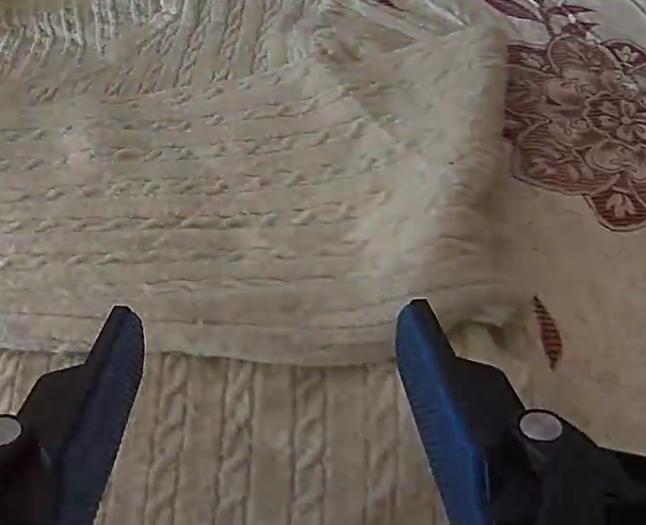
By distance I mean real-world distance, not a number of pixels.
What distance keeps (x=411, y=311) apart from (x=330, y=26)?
0.19 m

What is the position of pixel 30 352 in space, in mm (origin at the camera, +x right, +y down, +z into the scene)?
(-91, 32, 166)

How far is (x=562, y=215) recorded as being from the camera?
20.7 cm

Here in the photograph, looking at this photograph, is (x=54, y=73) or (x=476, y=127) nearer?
(x=476, y=127)

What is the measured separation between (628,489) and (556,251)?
13.5cm

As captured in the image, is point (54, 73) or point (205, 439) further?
point (54, 73)

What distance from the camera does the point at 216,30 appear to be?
0.27 metres

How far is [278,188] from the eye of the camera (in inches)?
8.14

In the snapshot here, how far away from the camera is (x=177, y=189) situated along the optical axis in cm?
21.1

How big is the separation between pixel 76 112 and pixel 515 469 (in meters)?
0.24

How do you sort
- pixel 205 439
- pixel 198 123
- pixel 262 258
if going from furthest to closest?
pixel 198 123, pixel 262 258, pixel 205 439

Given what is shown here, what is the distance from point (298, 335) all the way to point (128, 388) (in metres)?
0.07

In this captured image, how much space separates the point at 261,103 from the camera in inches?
9.25

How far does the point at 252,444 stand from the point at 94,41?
0.761 ft

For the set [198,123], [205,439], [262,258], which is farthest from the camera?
[198,123]

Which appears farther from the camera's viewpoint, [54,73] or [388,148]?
[54,73]

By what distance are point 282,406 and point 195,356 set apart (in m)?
0.03

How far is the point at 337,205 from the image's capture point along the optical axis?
198mm

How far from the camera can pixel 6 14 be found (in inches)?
10.84

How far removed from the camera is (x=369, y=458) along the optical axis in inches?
6.04

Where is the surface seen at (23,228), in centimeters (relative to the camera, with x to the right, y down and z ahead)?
(-11.4, -1.0, 20.1)

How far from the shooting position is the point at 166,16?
27.4 centimetres

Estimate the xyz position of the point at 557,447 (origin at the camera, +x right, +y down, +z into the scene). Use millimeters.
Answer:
(34, 28, 77)
